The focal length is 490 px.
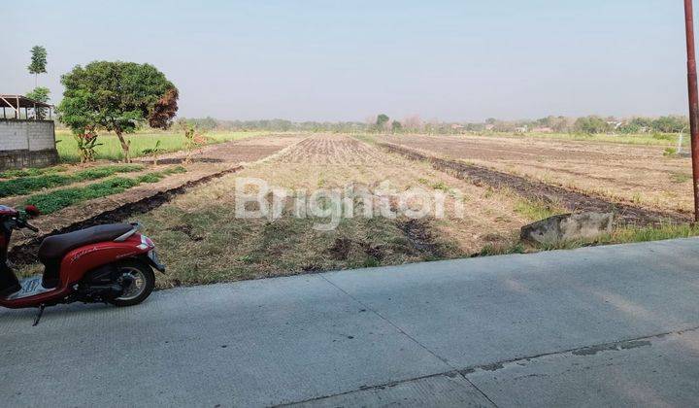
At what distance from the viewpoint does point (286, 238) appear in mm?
8188

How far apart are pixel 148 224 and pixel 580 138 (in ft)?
260

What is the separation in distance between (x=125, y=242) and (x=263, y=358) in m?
1.91

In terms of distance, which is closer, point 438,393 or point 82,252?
point 438,393

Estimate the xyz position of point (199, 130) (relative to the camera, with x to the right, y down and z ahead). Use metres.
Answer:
(-7.92, -3.87, 25.66)

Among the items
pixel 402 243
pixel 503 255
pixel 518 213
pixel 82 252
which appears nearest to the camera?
pixel 82 252

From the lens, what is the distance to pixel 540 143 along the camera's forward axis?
60.9 m

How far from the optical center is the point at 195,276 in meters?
5.63

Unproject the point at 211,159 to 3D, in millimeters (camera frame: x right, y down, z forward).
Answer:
(-7567, -2416, 26578)

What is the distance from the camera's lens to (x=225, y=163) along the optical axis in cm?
2416

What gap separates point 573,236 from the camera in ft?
24.9

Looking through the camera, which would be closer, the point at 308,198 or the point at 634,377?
the point at 634,377

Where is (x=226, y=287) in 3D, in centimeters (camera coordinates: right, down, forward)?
(-125, 85, 495)

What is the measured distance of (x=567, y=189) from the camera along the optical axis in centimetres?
1639

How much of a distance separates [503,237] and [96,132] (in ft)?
63.4

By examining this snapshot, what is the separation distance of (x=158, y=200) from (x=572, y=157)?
29.7m

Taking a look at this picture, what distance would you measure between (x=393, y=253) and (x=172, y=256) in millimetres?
3173

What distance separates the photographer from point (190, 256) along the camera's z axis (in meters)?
6.82

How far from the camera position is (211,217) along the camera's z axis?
32.9 ft

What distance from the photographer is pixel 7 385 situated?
2932mm

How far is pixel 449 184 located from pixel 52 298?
569 inches

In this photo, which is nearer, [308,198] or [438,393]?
[438,393]

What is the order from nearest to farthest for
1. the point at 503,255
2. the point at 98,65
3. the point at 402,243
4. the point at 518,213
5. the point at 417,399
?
the point at 417,399 < the point at 503,255 < the point at 402,243 < the point at 518,213 < the point at 98,65
